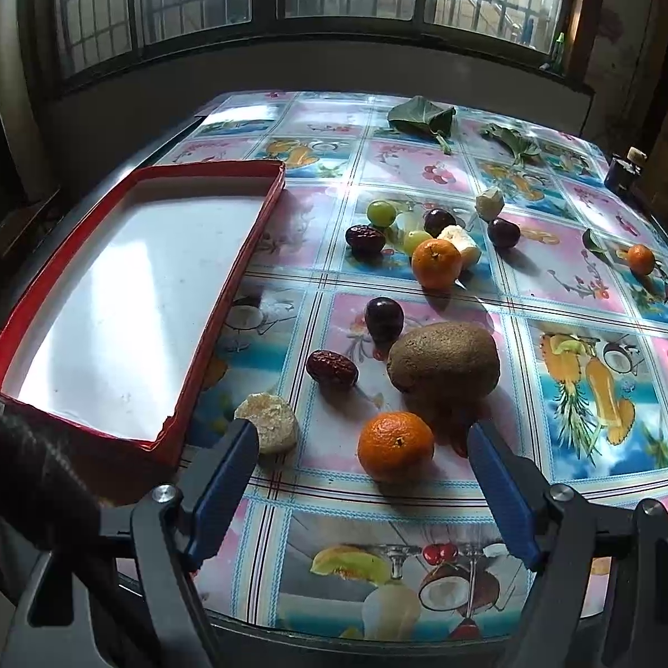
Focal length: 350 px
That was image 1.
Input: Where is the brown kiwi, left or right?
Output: Right.
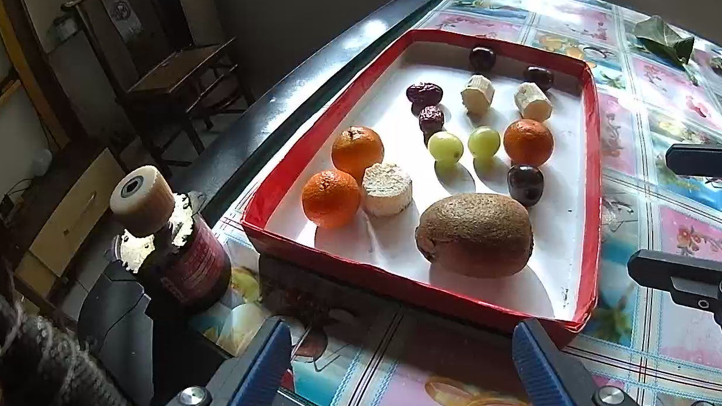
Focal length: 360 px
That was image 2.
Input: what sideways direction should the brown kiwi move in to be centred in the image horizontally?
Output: Left.
